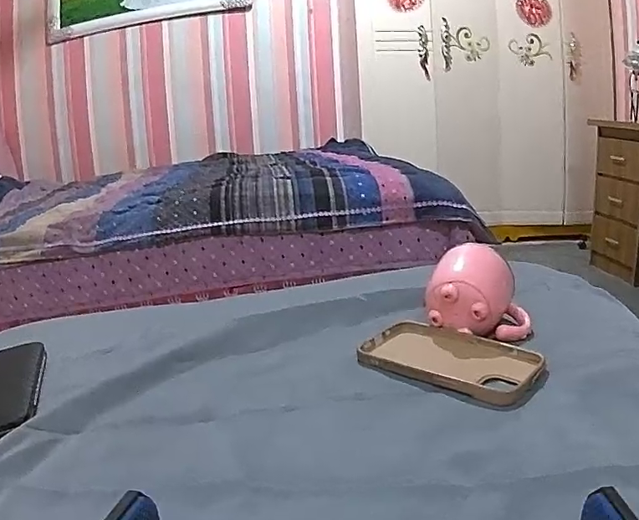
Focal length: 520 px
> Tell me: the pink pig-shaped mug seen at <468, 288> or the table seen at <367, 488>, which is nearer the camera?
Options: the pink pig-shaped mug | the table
the table
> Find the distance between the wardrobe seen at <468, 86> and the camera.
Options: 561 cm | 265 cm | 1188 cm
265 cm
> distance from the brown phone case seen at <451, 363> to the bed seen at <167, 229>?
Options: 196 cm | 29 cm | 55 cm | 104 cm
104 cm
